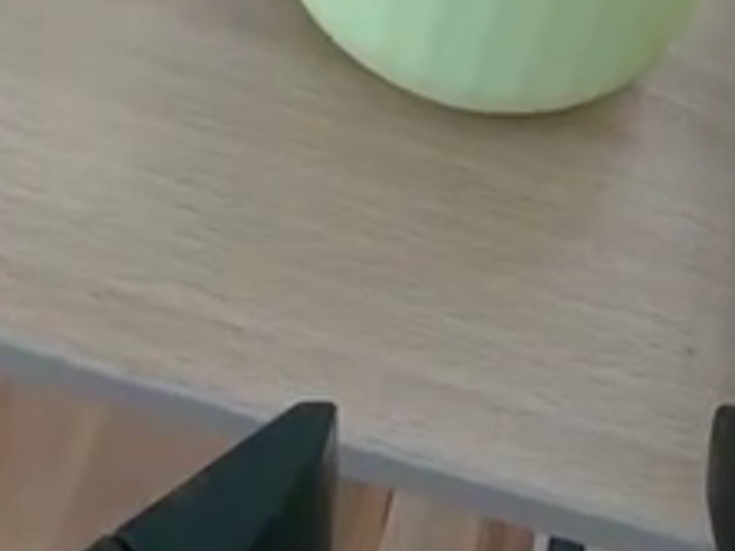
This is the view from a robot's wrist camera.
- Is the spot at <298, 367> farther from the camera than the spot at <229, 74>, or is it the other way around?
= spot at <229, 74>
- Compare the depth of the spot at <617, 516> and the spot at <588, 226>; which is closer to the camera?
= spot at <617, 516>
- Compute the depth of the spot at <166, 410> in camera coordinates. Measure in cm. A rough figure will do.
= 17
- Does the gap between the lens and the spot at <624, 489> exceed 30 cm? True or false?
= false
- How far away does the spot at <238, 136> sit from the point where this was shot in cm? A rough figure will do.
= 20
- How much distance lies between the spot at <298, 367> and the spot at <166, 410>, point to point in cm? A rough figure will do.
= 2
